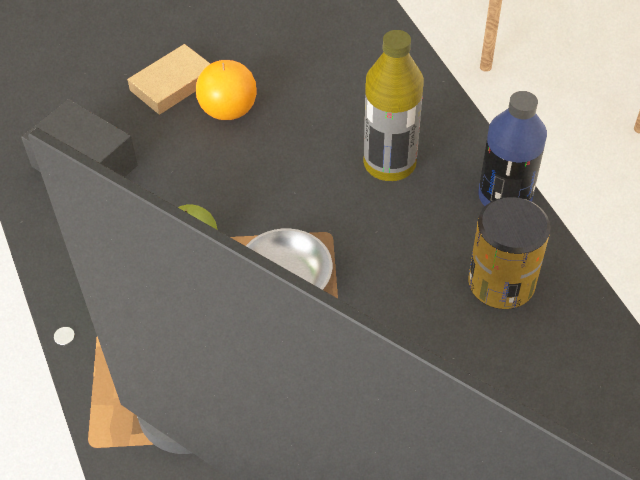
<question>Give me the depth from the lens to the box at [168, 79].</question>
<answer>133.9 cm</answer>
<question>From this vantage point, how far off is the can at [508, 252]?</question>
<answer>106.0 cm</answer>
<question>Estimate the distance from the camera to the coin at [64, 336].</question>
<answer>113.0 cm</answer>
